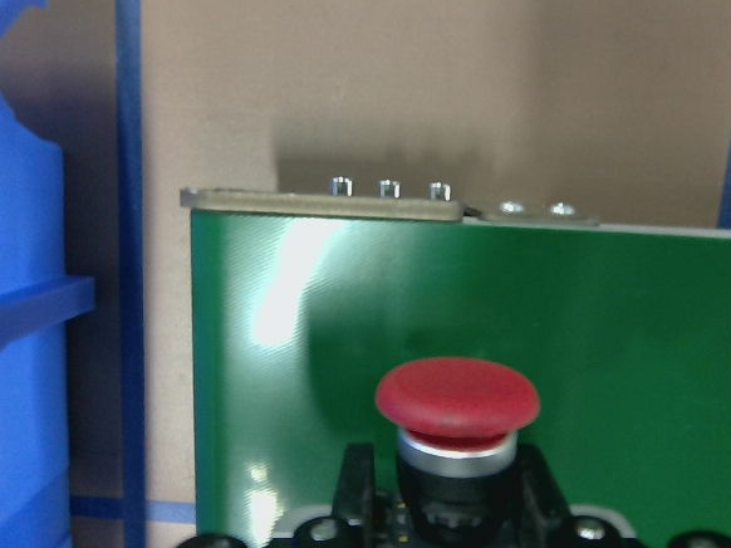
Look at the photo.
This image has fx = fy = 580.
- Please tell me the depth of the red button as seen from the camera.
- 0.140 m
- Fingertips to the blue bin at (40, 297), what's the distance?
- 0.154 m
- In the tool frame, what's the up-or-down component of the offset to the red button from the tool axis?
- 0.029 m up
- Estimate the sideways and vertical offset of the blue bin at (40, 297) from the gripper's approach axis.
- 0.140 m left / 0.042 m up
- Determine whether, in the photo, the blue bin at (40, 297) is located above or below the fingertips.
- above
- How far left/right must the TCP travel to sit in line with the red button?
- 0.003 m left
